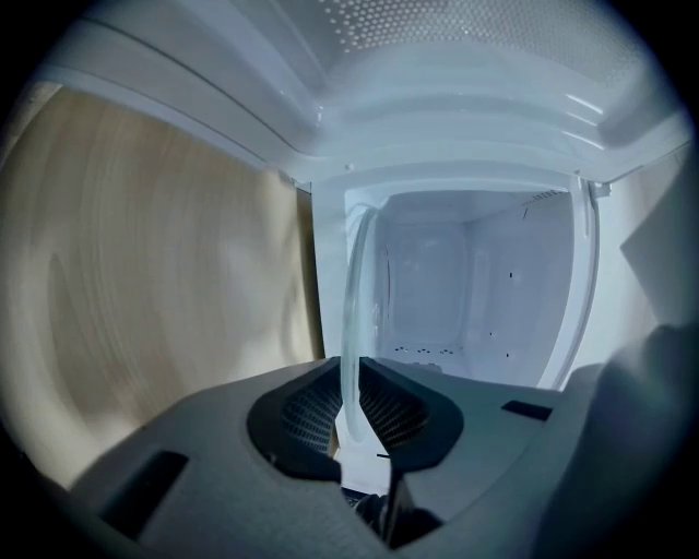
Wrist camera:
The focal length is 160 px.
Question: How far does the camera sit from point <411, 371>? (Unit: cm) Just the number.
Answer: 7.8

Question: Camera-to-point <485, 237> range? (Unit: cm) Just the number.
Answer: 24.5

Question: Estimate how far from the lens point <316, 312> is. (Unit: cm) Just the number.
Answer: 16.4

